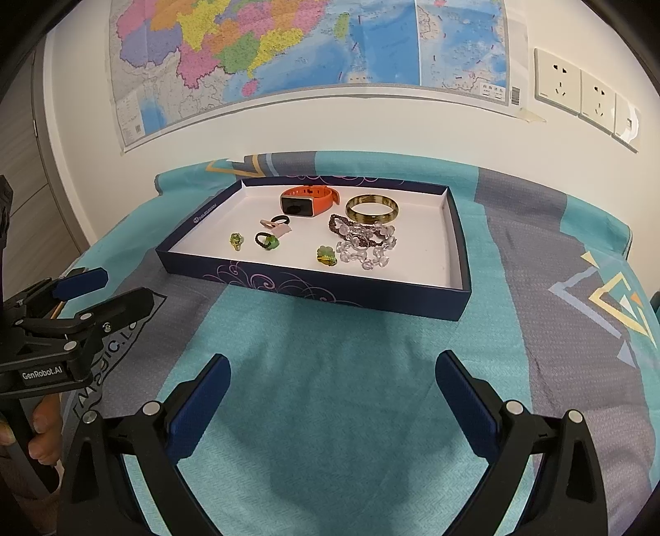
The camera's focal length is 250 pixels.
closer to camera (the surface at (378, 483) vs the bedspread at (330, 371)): The surface at (378, 483).
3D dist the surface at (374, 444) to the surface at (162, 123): 687 millimetres.
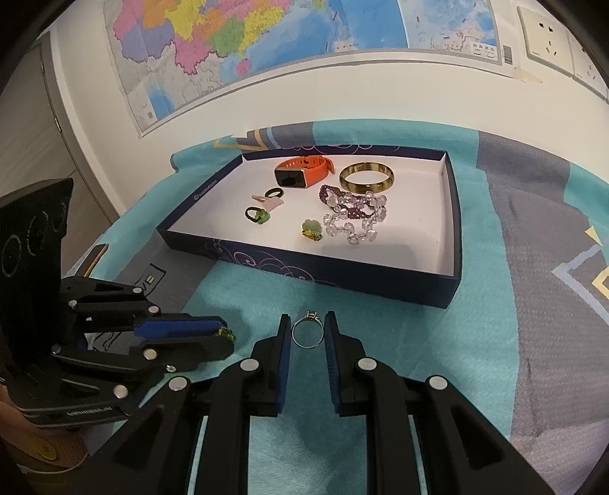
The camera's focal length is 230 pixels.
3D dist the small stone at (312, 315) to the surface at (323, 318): 7 millimetres.
